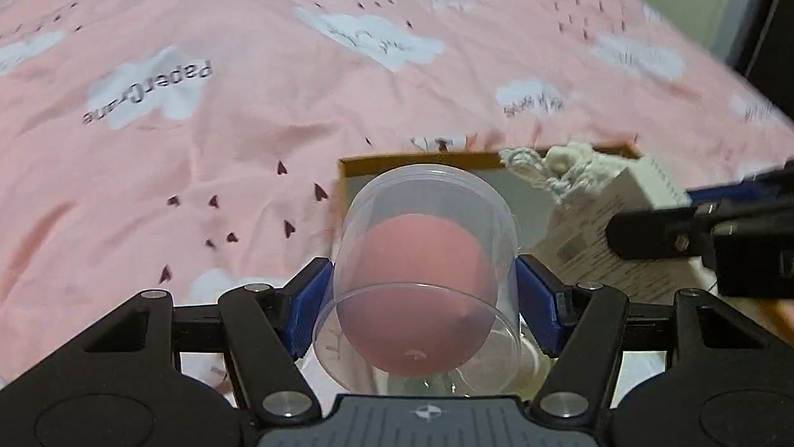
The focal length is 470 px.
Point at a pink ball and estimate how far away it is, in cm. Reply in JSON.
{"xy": [405, 329], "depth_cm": 10.7}
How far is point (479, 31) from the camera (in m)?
0.837
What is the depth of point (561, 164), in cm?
17.8
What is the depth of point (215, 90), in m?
0.472
